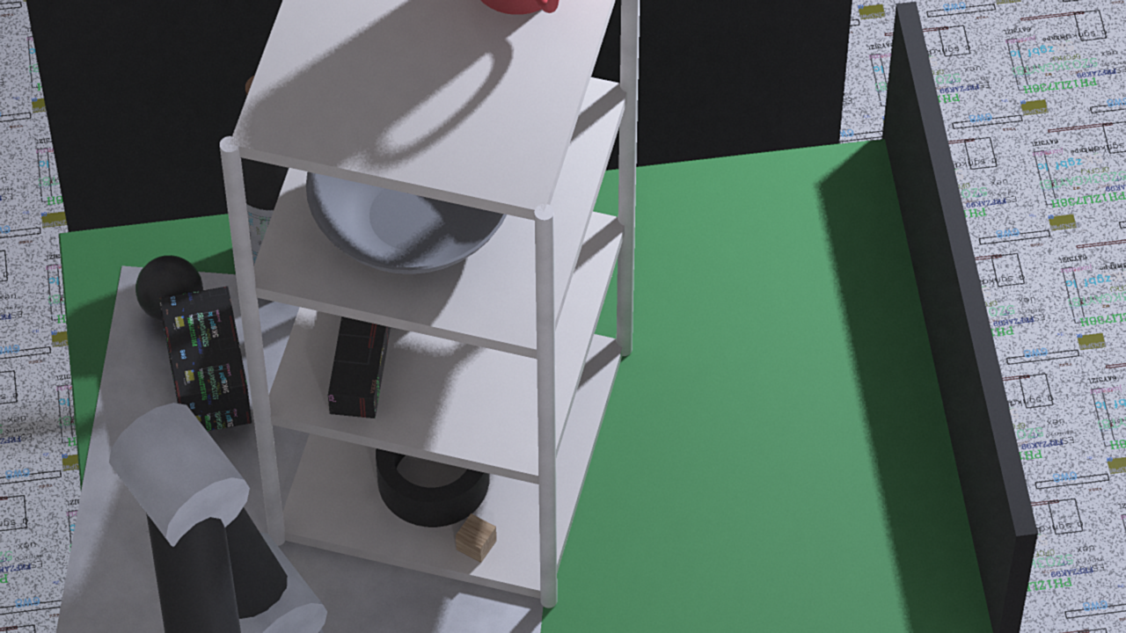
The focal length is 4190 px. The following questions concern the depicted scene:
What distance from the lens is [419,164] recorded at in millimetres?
3459

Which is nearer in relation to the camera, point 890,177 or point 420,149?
point 420,149

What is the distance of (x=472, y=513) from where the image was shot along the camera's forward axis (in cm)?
402.1

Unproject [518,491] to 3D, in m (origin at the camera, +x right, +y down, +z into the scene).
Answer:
(-0.043, 0.168, 4.035)

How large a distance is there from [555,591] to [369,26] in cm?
67.9

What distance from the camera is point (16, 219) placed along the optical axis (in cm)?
520.3

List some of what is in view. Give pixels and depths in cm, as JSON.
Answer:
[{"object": "ball", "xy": [165, 282], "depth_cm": 410.8}]

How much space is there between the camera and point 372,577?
400.2 centimetres

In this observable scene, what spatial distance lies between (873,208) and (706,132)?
1.624 feet

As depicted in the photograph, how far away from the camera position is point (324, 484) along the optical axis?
4.04 metres

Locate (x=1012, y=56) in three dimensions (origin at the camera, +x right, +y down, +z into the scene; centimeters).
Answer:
(57.3, -33.1, 533.4)

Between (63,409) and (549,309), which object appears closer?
(549,309)

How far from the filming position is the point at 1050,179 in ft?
17.16

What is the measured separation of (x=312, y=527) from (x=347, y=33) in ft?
2.15

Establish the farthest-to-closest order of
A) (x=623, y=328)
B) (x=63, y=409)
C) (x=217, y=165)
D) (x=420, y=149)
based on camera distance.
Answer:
(x=63, y=409), (x=217, y=165), (x=623, y=328), (x=420, y=149)

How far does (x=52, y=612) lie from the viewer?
4902 mm

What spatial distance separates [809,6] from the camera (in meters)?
4.52

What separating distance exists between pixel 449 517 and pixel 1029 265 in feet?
4.49
